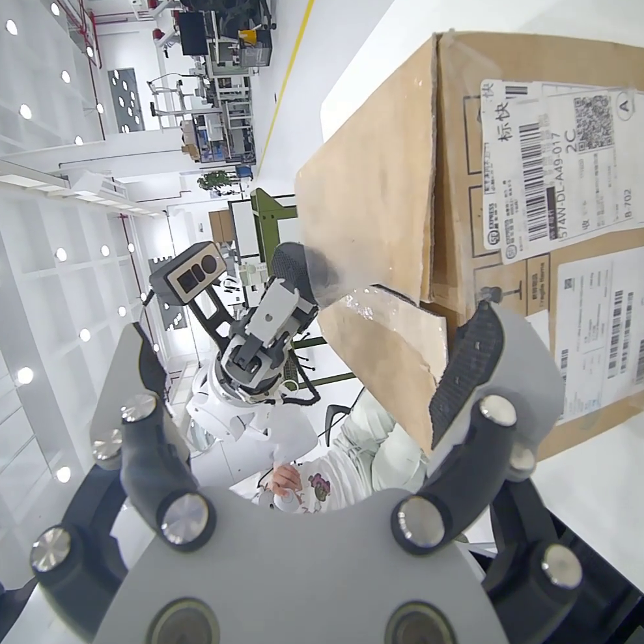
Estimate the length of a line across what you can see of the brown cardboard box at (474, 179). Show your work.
Physical size ~ 13.4 cm
Edges: (383, 83), (557, 266)
Size in the image = sqrt((557 - 383)**2 + (266 - 83)**2) = 253 px
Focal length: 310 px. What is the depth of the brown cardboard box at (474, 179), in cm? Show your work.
Depth = focal length * physical size / size in the image = 310 * 13.4 / 253 = 16.4 cm
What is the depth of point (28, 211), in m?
4.74
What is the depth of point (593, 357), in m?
0.18
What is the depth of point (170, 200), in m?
6.58
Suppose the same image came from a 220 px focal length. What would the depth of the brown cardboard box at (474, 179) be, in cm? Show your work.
Depth = focal length * physical size / size in the image = 220 * 13.4 / 253 = 11.7 cm
